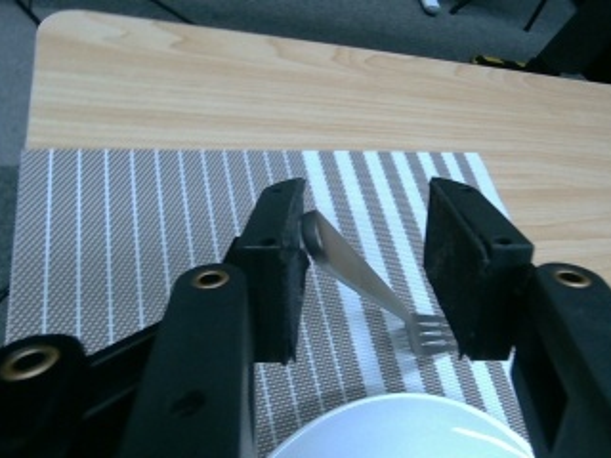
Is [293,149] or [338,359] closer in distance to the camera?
[338,359]

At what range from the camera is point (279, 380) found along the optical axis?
0.20m

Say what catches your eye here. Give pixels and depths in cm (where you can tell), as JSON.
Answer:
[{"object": "fork", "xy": [365, 285]}, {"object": "plate", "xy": [415, 430], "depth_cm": 20.0}]

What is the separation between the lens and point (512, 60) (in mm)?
1710

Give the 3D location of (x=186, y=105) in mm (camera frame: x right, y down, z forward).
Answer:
(-75, -78, 269)

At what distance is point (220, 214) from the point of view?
0.783 ft

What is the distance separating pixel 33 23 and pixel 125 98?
3.856 ft

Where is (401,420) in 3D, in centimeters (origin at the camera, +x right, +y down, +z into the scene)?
(4.7, 9.4, 19.8)

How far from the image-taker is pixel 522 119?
0.37 meters

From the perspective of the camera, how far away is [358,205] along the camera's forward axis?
26.6cm

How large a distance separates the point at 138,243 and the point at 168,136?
7.2cm

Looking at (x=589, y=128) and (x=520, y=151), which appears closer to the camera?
(x=520, y=151)

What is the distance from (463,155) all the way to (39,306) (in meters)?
0.29

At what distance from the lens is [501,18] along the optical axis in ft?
6.11

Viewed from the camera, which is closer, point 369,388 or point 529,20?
point 369,388

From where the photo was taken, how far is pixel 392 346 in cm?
22.6

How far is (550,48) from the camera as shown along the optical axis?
4.568 ft

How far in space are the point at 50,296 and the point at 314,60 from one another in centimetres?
23.9
